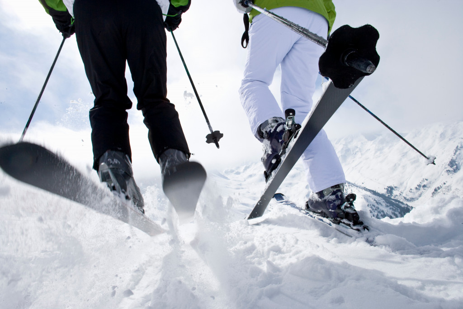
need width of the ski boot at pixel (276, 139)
0.14m.

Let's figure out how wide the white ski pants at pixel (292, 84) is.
0.36m.

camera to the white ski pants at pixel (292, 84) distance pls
1.34m.

